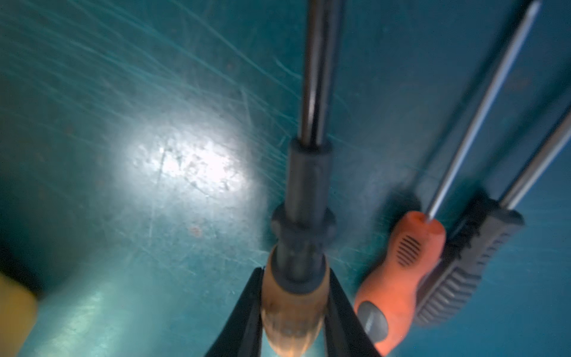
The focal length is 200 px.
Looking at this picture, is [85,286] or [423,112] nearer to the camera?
[423,112]

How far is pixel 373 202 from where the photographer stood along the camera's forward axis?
0.089 metres

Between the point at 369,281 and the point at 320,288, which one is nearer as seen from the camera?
the point at 320,288

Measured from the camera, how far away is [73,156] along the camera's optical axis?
75mm

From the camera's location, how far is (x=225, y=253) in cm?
10.3

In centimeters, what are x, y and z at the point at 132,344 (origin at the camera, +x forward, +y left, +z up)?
(15.1, 11.5, -12.1)

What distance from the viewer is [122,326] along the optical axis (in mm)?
138

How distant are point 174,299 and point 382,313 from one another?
11.7 centimetres

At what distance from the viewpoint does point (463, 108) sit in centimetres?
6.9

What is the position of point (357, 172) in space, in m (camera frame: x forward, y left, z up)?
(0.081, -0.029, 0.000)

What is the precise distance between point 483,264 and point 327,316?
72 mm

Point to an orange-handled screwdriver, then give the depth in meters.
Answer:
(401, 272), 0.086 meters

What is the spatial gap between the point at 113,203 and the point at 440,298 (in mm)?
154

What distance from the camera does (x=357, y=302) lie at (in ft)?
0.342

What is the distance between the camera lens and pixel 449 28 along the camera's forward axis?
0.058 m

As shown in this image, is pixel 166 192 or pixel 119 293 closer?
pixel 166 192

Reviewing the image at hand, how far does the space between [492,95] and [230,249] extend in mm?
118

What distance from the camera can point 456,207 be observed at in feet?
0.299
